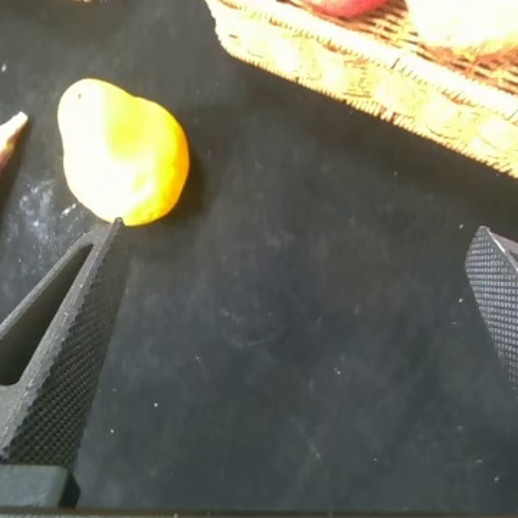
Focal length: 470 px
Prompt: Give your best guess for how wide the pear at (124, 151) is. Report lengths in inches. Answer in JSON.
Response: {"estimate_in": 2.8}

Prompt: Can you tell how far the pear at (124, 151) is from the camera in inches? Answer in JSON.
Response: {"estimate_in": 9.6}

